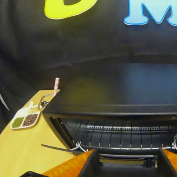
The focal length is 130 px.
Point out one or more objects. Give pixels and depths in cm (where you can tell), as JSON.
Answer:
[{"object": "dark door handle", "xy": [127, 172]}, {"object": "striped straw-like stick", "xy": [56, 86]}, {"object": "black toaster oven", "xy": [131, 90], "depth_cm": 21.6}]

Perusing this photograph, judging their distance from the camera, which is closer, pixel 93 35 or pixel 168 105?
pixel 168 105

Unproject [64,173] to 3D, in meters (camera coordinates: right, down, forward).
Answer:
(-0.028, 0.080, 0.088)

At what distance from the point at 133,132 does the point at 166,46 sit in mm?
489

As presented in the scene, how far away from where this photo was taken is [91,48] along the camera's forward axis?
0.595 meters

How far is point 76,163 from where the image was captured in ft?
0.354

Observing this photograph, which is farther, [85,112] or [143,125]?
[143,125]

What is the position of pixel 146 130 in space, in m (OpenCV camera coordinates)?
(0.143, 0.121, 0.282)

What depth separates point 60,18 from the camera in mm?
544

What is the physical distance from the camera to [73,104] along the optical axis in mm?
212

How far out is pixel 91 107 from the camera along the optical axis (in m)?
0.196

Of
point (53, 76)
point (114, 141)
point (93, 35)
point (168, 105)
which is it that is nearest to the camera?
point (168, 105)

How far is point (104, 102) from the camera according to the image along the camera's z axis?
19.9 cm

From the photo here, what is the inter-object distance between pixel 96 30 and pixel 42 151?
1.952 ft

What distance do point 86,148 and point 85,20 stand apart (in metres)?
0.590

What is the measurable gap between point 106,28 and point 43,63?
0.381 metres

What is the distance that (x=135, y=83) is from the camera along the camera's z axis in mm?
240

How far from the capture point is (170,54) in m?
0.512
